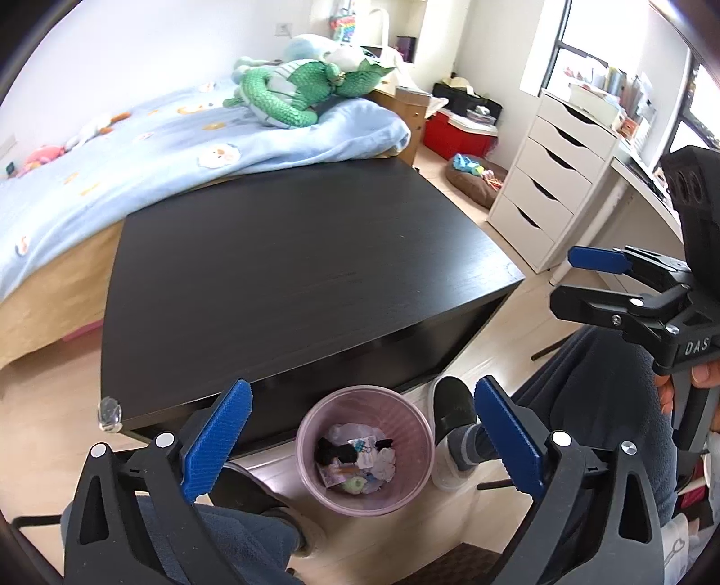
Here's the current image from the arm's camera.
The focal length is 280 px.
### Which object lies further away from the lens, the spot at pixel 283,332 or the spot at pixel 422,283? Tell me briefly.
Farther: the spot at pixel 422,283

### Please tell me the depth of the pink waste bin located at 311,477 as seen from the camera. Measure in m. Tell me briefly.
Close to 0.347 m.

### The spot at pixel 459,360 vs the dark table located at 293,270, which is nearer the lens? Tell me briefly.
The dark table located at 293,270 is the nearer one.

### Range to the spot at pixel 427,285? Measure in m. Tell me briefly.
It's about 0.334 m away.

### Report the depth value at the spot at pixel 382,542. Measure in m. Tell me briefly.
Maybe 0.422 m.

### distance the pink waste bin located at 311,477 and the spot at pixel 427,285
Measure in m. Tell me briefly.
Around 0.319 m, point to point.

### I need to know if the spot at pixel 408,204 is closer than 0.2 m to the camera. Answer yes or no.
no

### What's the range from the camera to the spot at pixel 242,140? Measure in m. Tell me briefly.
I'd say 0.446 m.

